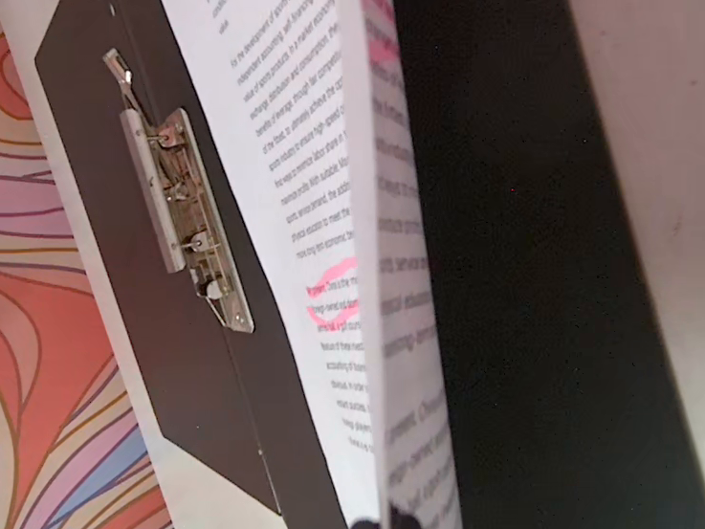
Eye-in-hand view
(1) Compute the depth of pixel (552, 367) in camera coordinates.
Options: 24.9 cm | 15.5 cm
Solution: 15.5 cm
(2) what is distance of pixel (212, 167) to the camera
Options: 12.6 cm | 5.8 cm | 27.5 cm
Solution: 27.5 cm
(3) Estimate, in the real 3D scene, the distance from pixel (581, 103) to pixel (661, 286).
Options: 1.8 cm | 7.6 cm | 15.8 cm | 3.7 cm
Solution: 3.7 cm
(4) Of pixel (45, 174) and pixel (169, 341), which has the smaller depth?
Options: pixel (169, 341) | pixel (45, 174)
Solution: pixel (169, 341)
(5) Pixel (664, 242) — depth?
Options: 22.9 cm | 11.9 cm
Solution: 11.9 cm
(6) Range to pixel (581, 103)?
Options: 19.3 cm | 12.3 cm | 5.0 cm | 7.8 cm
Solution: 12.3 cm
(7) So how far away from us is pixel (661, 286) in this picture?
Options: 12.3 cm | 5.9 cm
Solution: 12.3 cm
